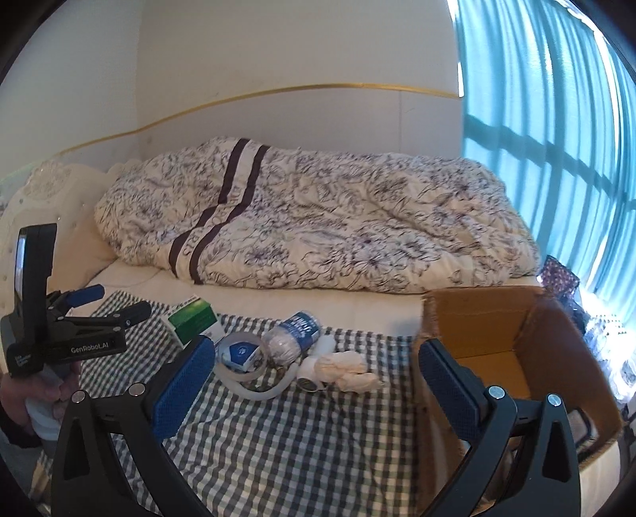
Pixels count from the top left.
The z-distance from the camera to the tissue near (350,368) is 30.5cm.
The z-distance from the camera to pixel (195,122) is 111.9cm.
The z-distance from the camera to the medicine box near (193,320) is 37.0cm.
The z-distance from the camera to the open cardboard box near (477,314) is 28.6cm.
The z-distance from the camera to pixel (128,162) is 113.4cm.
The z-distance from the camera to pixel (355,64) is 86.2cm.
